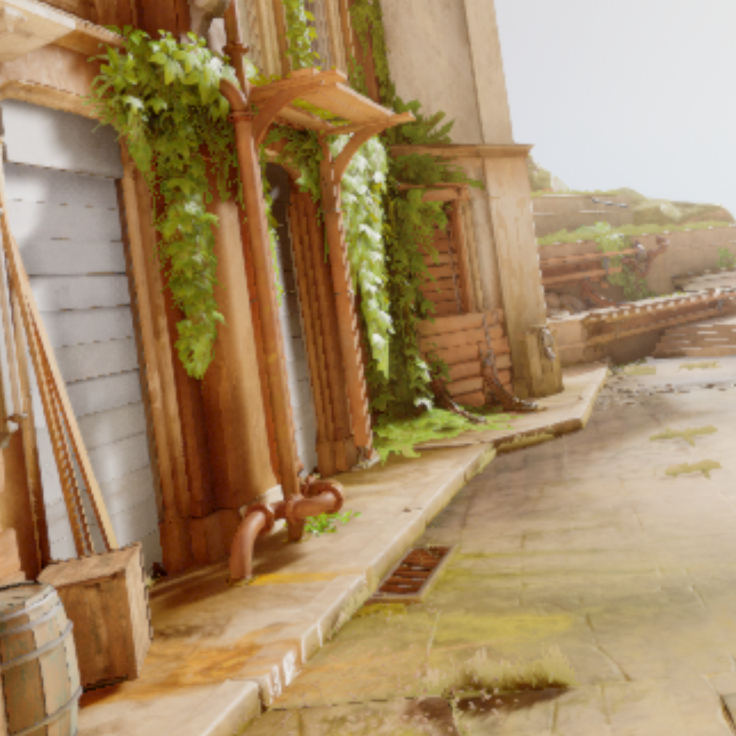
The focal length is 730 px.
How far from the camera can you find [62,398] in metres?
5.48

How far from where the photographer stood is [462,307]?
12604 millimetres

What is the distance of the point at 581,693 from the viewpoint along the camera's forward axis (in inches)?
161

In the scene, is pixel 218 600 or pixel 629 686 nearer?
pixel 629 686

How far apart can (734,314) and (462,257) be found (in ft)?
34.0

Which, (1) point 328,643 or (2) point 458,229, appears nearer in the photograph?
(1) point 328,643

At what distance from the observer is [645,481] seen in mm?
7526

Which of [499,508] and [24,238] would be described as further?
[499,508]

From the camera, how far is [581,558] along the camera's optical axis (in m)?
5.86

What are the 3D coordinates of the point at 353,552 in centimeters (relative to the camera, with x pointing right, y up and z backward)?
(-8, -151, -653)

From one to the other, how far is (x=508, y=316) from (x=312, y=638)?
8.51 metres

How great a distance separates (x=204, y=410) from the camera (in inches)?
279

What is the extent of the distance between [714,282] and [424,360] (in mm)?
13519

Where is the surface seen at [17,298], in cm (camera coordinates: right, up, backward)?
(-241, 53, -547)

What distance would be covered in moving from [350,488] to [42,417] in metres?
3.81

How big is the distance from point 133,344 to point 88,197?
50.7 inches

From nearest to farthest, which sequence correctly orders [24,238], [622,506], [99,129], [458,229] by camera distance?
[24,238], [99,129], [622,506], [458,229]

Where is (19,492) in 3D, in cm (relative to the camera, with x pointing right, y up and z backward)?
(-221, -76, -526)

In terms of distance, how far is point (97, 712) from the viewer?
4663mm

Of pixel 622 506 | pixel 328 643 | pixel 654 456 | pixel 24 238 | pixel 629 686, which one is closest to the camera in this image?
pixel 629 686

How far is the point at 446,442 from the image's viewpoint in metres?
10.3

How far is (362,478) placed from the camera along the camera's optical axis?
9.07 metres

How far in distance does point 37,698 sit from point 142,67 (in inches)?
186
